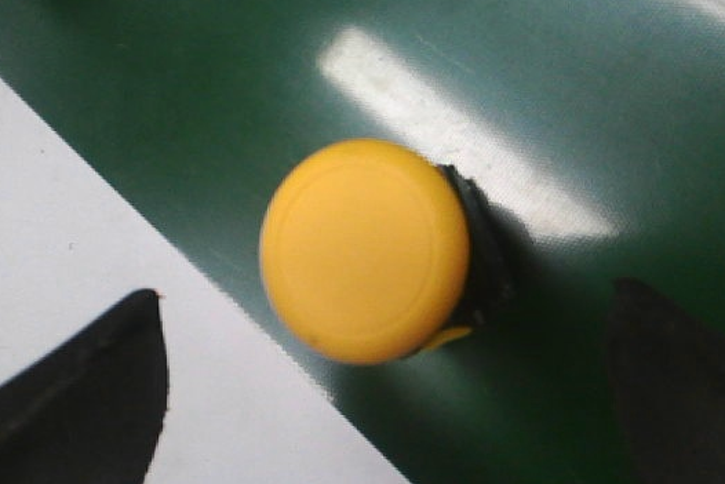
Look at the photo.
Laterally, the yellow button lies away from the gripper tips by 0.6 cm to the left.
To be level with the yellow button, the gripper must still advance 0.6 cm.
